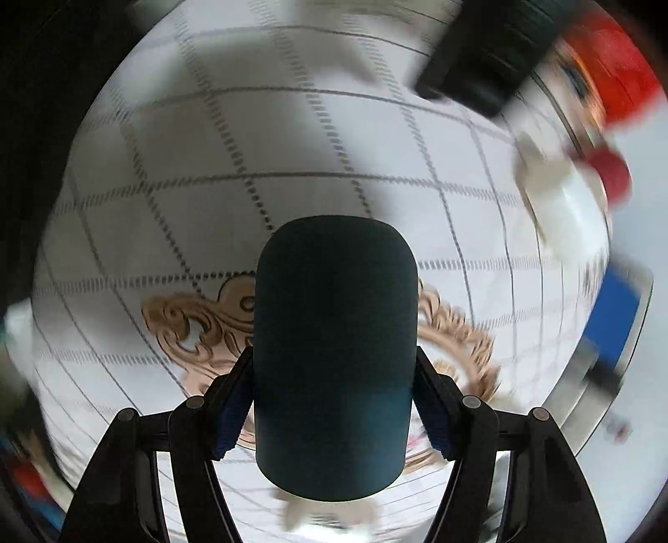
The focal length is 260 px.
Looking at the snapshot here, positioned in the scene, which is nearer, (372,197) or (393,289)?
(393,289)

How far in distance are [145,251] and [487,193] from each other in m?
0.225

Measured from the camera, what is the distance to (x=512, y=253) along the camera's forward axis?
172 mm

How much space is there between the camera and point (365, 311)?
8.5 centimetres

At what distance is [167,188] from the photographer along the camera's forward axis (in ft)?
0.365

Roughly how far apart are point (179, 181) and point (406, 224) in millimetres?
131

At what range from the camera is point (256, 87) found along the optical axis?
107 millimetres

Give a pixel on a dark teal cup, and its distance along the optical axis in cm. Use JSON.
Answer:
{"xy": [336, 355], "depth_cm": 8.3}

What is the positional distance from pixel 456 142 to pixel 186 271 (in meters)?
0.186

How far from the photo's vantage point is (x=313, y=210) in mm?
132

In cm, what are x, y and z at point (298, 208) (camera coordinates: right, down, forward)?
(-1.7, -3.9, 13.1)

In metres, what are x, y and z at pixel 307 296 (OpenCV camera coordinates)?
(-0.008, 0.004, 0.086)

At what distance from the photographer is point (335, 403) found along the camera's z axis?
0.081 m

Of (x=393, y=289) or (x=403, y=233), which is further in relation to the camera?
(x=403, y=233)

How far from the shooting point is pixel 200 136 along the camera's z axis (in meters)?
0.108

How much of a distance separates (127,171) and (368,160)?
0.459ft

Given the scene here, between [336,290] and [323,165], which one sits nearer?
[336,290]

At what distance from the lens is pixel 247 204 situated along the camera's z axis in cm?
12.4
